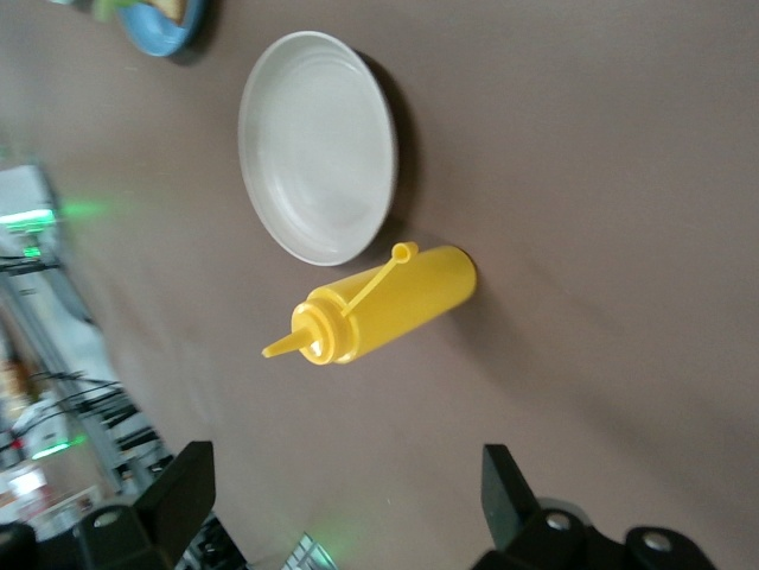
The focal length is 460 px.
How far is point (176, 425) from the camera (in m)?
0.938
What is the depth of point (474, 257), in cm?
35.3
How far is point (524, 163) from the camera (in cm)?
30.9
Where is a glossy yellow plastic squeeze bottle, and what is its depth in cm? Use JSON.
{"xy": [384, 304], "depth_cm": 27.0}
